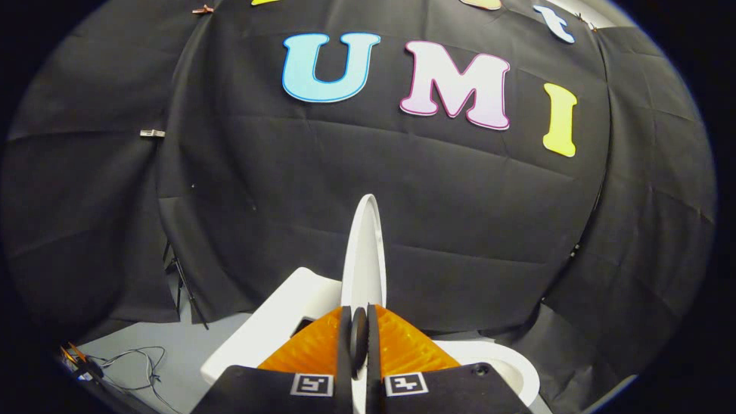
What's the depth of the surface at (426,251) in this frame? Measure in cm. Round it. 75 cm.
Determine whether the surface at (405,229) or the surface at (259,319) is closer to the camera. The surface at (259,319).
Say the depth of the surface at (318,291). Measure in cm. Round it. 42 cm.
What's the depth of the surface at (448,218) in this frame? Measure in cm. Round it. 72 cm.
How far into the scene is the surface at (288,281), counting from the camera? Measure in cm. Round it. 41 cm.
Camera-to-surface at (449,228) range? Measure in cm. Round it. 72 cm.
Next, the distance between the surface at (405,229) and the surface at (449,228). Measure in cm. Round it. 14 cm.
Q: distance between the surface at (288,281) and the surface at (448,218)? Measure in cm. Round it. 50 cm.
